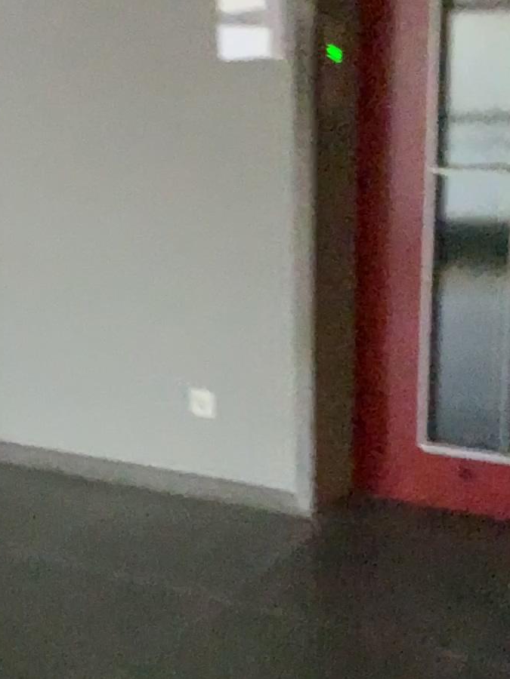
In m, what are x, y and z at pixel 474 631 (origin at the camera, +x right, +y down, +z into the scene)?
(0.56, 0.74, 3.06)

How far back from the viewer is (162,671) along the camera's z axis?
286 cm

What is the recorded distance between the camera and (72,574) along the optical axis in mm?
3419

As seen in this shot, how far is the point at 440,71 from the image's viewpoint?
11.9 ft

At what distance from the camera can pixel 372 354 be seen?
3874mm

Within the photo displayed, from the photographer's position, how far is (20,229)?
419cm

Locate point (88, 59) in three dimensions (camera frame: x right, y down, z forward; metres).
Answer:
(-0.54, -0.90, 3.91)

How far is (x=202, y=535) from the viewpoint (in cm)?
370

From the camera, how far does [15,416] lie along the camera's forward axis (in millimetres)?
4380

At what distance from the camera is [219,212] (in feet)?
12.4

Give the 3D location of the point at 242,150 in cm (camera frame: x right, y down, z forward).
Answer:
(-4, -57, 371)

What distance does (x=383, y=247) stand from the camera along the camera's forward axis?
379 cm
